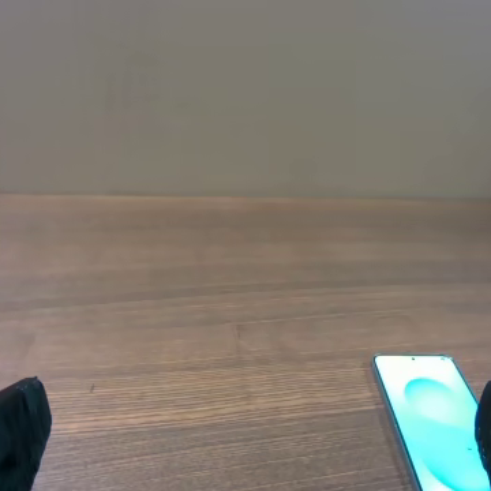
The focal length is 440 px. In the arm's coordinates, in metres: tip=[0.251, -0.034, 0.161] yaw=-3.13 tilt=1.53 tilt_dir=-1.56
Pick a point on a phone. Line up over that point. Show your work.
Phone: at (433, 415)
Spot straight below the gripper: below the picture
Offset right in the picture ≈ 0.135 m
Offset up in the picture ≈ 0.150 m
Picture right, in the arm's axes = (cos(yaw), sin(yaw)) = (cos(-3.13), sin(-3.13)) = (-1.000, -0.012)
Picture up, in the arm's axes = (-sin(yaw), cos(yaw)) = (0.012, -1.000)
Move = offset right · picture right + offset up · picture up = 0.135 · (-1.000, -0.012) + 0.150 · (0.012, -1.000) = (-0.133, -0.152) m
Target = tip + move = (0.251, -0.034) + (-0.133, -0.152) = (0.118, -0.186) m
Length of the move = √((-0.133)² + (-0.152)²) = 0.202 m
Lined up before moving (within 0.02 m)? 0.202 ≥ 0.02, so no
